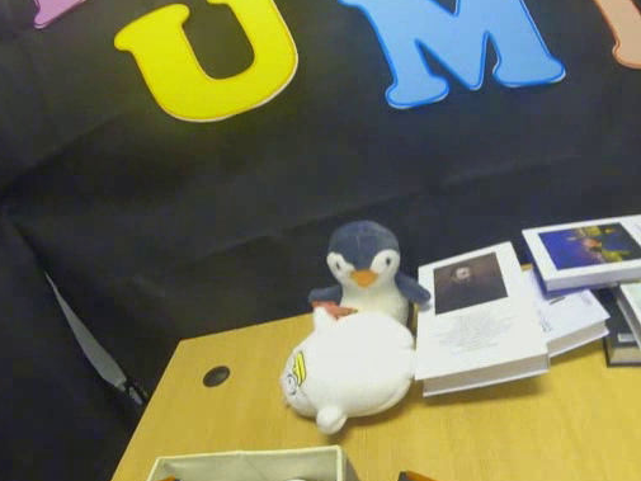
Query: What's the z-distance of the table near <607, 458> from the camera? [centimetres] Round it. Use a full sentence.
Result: In camera coordinates, the table near <607, 458> has a depth of 31 centimetres.
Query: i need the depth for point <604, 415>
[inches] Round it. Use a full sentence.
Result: Relative to the camera, point <604, 415> sits at a depth of 14 inches.
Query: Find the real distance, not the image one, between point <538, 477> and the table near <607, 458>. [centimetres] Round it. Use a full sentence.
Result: In the real scene, point <538, 477> and the table near <607, 458> are separated by 9 centimetres, point to point.
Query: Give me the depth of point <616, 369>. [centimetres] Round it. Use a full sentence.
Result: The z-distance from the camera to point <616, 369> is 41 centimetres.
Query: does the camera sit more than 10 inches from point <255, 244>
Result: yes
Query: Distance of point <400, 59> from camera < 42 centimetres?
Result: no
